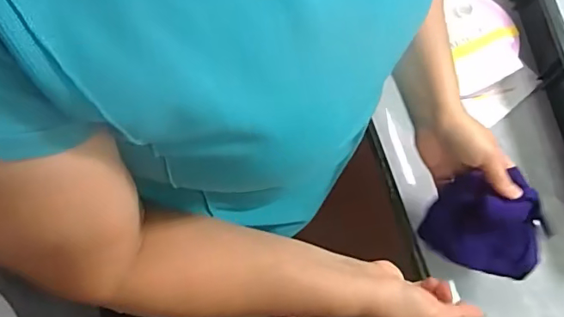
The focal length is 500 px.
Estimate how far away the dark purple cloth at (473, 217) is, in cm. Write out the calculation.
Edge pixels: (418, 228), (545, 228)
Actual size ≈ 13.3 cm
Size in pixels = 545 - 418 = 127 px
Depth = focal length * actual size / size in pixels = 500 * 13.3 / 127 = 52.4 cm
